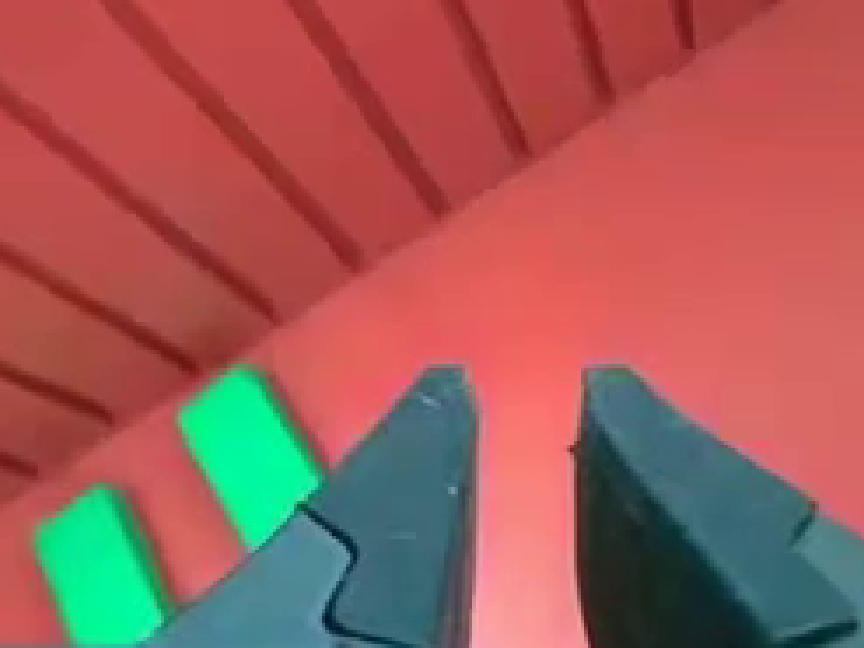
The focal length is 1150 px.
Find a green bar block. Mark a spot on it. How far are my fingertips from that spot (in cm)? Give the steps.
Where the fingertips would meet: pixel (541, 428), depth ≈ 10.9 cm
Green bar block: pixel (250, 446), depth ≈ 35.0 cm
Forward = object depth − fingertip depth = 35.0 − 10.9 = 24.1 cm
Right of the fingertips ≈ -6.6 cm
Down from the fingertips ≈ 4.7 cm
Distance = √(forward² + right² + down²) = √(24.1² + (-6.6)² + 4.7²) = 25.4 cm
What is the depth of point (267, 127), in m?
0.287
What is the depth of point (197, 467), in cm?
36.7
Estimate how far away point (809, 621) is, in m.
0.062
